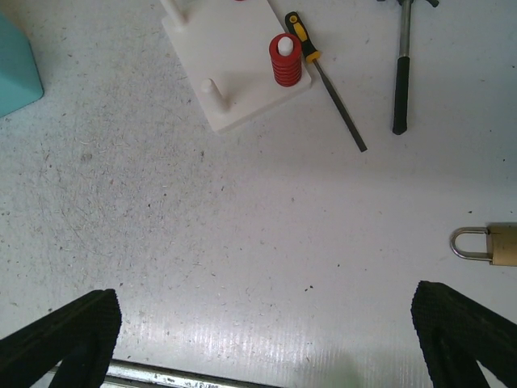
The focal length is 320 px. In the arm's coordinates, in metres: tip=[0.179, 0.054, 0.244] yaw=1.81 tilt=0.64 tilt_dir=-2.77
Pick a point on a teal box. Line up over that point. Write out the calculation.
Teal box: pixel (20, 84)
Where the gripper would land: (283, 261)
Offset right in the image ≈ -0.298 m
Offset up in the image ≈ 0.198 m
Image right, in the arm's axes = (cos(yaw), sin(yaw)) = (cos(1.81), sin(1.81)) = (-0.237, 0.972)
Image up, in the arm's axes = (-sin(yaw), cos(yaw)) = (-0.972, -0.237)
Move = offset right × image right + offset up × image up = -0.298 × (-0.237, 0.972) + 0.198 × (-0.972, -0.237) = (-0.122, -0.337) m
Goal = tip + move = (0.179, 0.054) + (-0.122, -0.337) = (0.057, -0.283) m
Length of the move = √((-0.122)² + (-0.337)²) = 0.358 m
Lined up before moving (within 0.02 m)? 0.358 ≥ 0.02, so no
